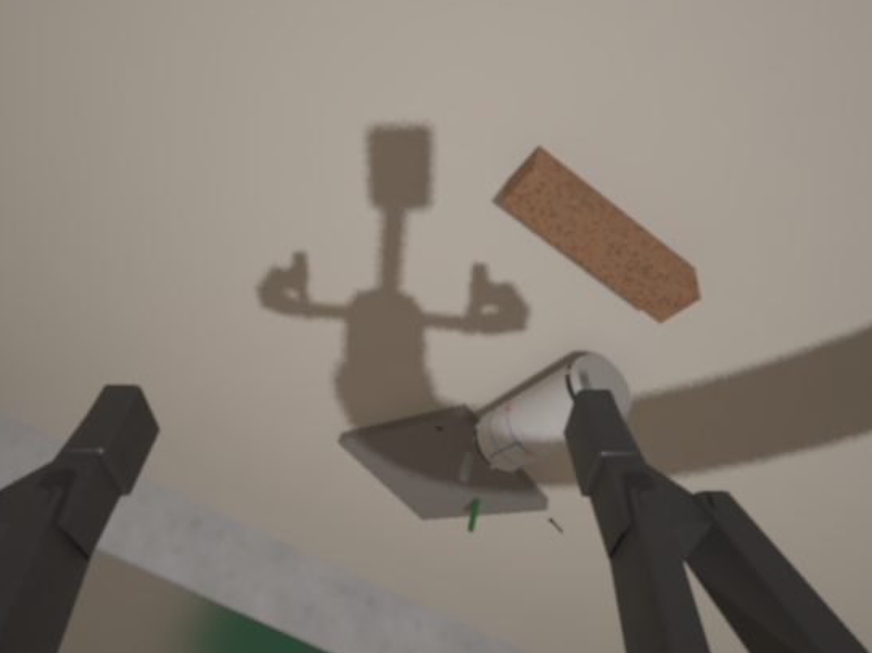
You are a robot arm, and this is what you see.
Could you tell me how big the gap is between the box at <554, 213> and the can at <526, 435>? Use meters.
0.066 m
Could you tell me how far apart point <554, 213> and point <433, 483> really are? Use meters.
0.377 m
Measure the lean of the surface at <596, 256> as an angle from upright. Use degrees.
90°
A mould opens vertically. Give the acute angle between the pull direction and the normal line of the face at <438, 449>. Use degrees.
0°
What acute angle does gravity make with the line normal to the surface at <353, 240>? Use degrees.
0°
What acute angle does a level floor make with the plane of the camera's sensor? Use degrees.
46°
